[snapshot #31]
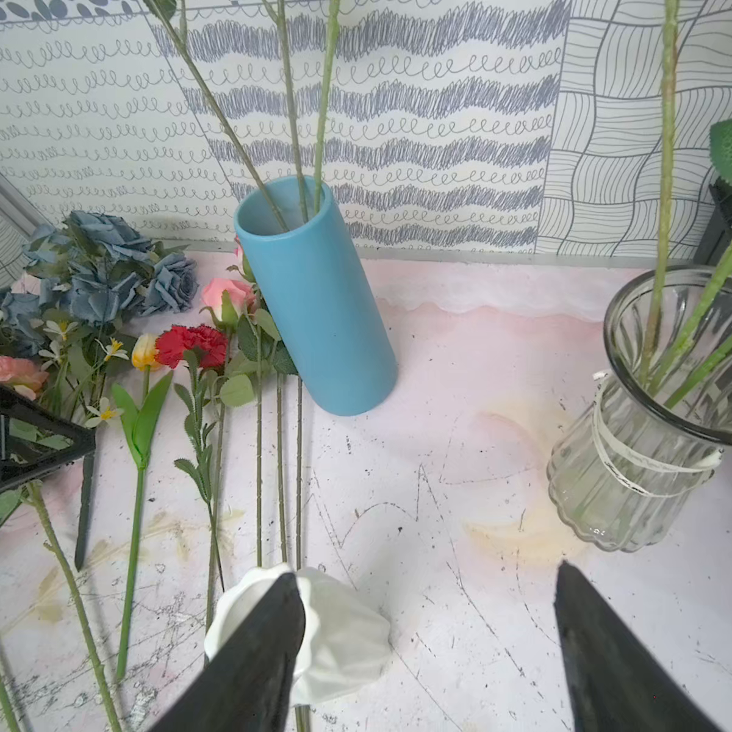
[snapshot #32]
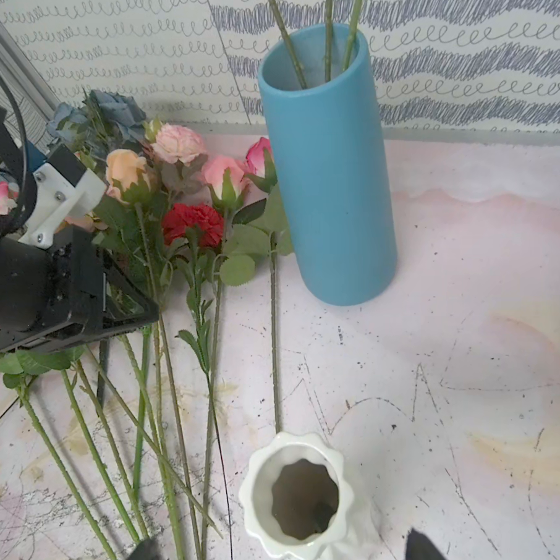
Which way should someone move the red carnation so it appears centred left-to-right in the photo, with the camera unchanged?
Right.
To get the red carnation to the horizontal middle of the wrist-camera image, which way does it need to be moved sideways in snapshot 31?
Right.
